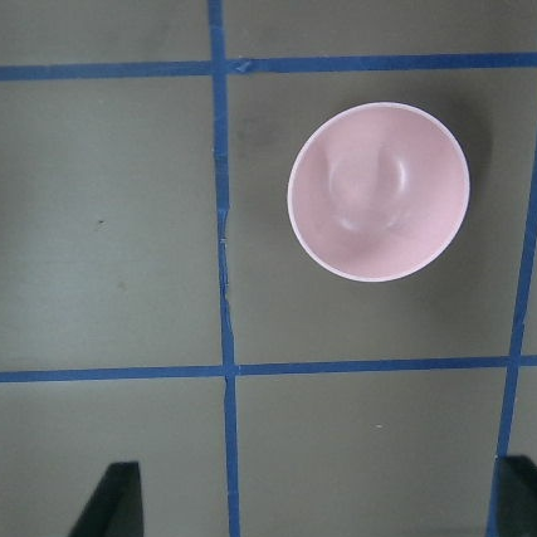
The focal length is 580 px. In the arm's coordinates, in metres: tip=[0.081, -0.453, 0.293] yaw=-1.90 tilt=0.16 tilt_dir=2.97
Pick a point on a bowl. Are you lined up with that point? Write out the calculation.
Bowl: at (379, 182)
Spot straight below the gripper: (279, 240)
Gap right in the image ≈ 0.074 m
Gap up in the image ≈ 0.043 m
Image right, in the arm's axes = (cos(yaw), sin(yaw)) = (cos(-1.90), sin(-1.90)) = (-0.323, -0.946)
Image up, in the arm's axes = (-sin(yaw), cos(yaw)) = (0.946, -0.323)
Move = gap right × image right + gap up × image up = 0.074 × (-0.323, -0.946) + 0.043 × (0.946, -0.323) = (0.017, -0.084) m
Goal = tip + move = (0.081, -0.453) + (0.017, -0.084) = (0.098, -0.537) m
Length of the move = √(0.017² + (-0.084)²) = 0.086 m
Lined up (within 0.02 m)? 0.086 ≥ 0.02, so no
